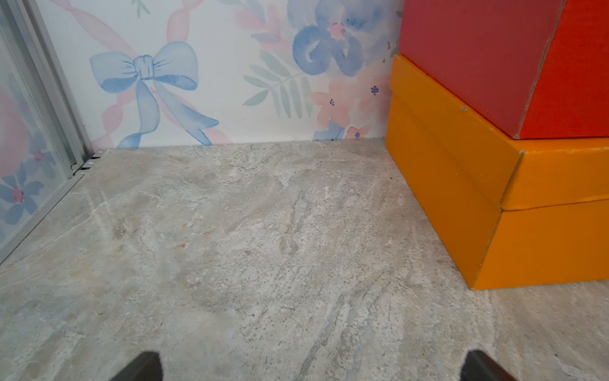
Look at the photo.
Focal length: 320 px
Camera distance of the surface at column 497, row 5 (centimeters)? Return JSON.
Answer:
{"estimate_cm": 19.6}
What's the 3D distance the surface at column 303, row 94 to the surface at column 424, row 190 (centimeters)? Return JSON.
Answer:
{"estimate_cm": 22.8}
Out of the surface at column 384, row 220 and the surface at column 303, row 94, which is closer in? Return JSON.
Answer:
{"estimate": "surface at column 384, row 220"}
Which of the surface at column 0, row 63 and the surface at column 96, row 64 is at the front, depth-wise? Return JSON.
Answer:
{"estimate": "surface at column 0, row 63"}
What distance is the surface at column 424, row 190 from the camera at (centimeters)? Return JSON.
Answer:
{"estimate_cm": 31.9}
